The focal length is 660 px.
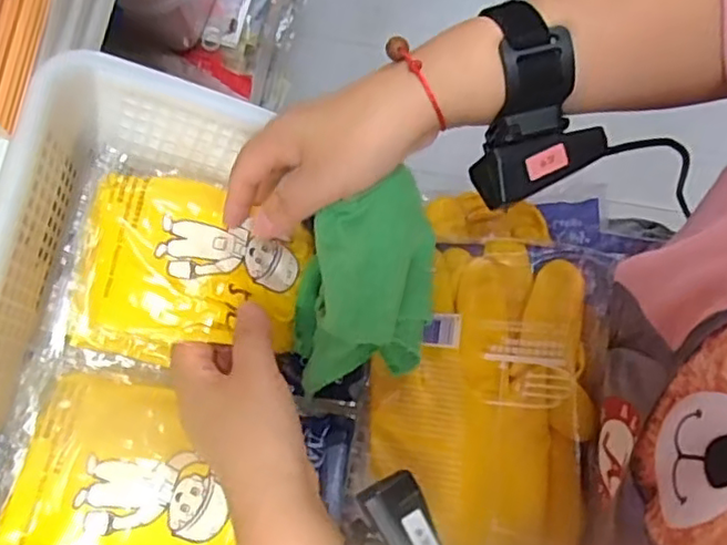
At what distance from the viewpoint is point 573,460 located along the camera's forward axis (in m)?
0.360

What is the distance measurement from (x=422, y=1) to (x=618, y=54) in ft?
2.704

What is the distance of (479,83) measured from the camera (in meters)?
0.339

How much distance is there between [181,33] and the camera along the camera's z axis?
0.744 meters

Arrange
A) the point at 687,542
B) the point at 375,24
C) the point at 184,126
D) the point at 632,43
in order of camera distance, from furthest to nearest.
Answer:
1. the point at 375,24
2. the point at 184,126
3. the point at 632,43
4. the point at 687,542

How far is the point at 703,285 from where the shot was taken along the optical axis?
0.815ft

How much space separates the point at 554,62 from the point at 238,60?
1.766 feet

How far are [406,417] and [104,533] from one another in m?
0.194

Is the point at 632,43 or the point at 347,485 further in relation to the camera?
the point at 347,485

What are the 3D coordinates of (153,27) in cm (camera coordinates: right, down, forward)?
(-23.1, -26.9, 72.0)

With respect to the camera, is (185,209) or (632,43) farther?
(185,209)

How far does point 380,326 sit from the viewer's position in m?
0.381

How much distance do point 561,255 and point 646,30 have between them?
0.126 metres

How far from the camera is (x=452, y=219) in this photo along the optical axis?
439 millimetres

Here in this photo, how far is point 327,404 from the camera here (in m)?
0.454

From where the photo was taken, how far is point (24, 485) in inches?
15.11

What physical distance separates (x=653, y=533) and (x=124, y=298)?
289 mm

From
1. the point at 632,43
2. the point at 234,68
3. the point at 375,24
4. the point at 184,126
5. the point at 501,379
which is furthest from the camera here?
the point at 375,24

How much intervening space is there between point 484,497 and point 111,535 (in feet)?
0.731

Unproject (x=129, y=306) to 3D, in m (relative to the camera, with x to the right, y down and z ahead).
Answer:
(-0.135, 0.019, 0.376)

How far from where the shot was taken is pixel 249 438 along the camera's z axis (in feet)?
1.096

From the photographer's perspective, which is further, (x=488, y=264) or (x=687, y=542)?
(x=488, y=264)

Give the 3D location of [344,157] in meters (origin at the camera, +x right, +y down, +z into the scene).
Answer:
(-0.010, -0.061, 0.351)
